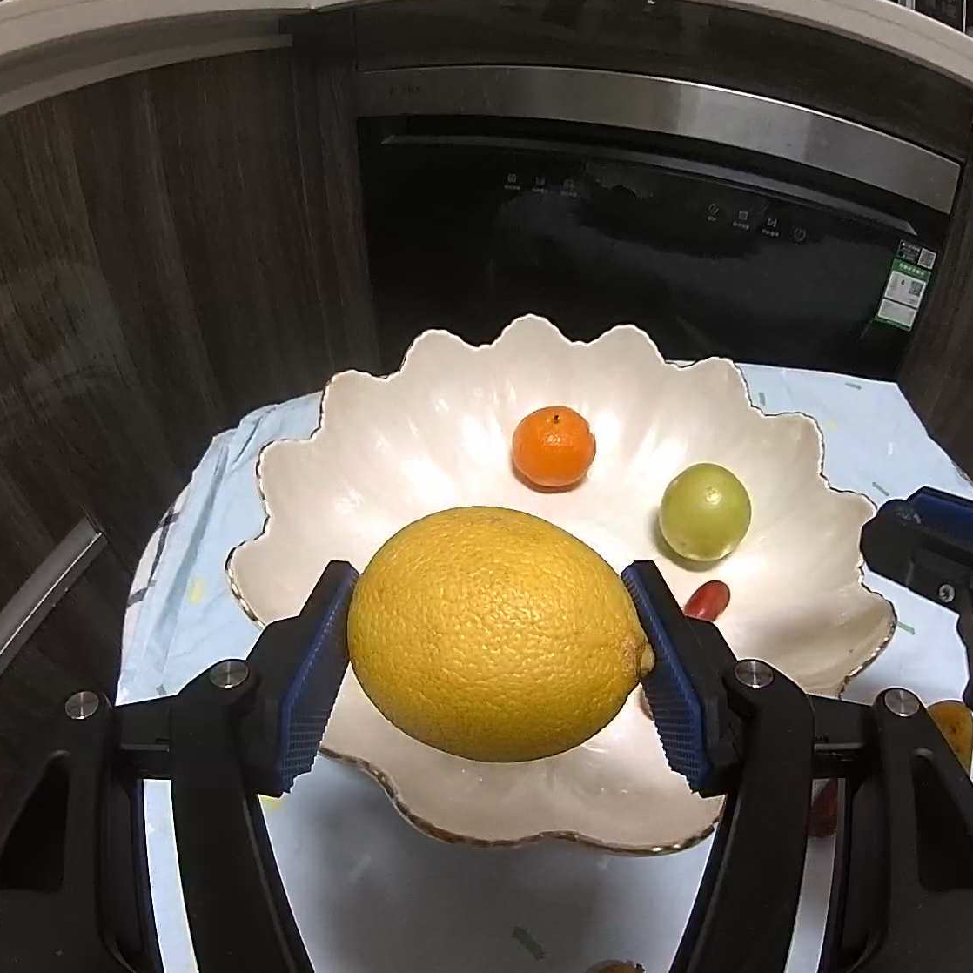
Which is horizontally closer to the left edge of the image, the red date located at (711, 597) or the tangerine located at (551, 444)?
the tangerine
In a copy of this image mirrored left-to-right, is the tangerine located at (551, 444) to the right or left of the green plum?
right
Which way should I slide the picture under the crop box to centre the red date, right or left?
left
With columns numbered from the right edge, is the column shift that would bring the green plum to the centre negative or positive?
positive
